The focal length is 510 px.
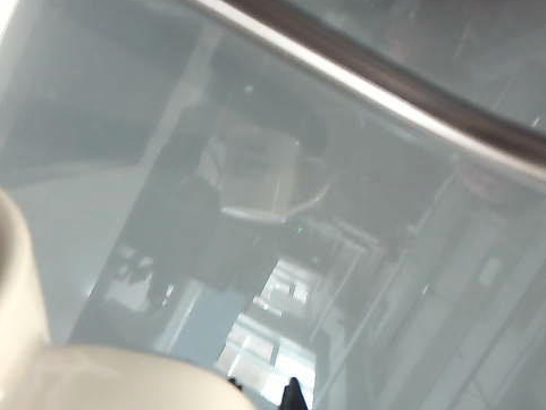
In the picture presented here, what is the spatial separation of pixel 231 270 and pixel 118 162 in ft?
0.333

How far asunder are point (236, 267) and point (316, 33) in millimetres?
165

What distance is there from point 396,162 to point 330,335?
125 mm

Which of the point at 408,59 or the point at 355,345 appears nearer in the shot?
the point at 408,59

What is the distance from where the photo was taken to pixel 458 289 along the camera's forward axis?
0.346m

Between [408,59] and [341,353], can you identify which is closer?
[408,59]

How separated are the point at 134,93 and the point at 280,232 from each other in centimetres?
12.9

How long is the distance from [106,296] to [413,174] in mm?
222

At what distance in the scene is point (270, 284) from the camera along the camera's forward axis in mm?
346

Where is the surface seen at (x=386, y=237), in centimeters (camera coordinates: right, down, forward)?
(7.4, 2.1, 33.1)

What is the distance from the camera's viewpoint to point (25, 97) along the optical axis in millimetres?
347

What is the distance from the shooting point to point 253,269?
0.346 metres

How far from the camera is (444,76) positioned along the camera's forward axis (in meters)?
0.306

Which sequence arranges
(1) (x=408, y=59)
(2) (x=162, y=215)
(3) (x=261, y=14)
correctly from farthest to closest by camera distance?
(2) (x=162, y=215)
(1) (x=408, y=59)
(3) (x=261, y=14)

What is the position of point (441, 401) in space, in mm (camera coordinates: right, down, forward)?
(120, 140, 363)

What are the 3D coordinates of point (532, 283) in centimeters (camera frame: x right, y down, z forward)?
(17.8, 5.4, 34.3)

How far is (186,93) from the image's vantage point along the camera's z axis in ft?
1.092

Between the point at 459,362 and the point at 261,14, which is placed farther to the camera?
the point at 459,362

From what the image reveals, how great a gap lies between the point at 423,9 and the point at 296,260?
173 mm

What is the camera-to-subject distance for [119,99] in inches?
13.35

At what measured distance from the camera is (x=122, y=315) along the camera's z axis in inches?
14.34

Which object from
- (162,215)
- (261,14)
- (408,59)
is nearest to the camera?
(261,14)

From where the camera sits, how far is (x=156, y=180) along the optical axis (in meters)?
0.345
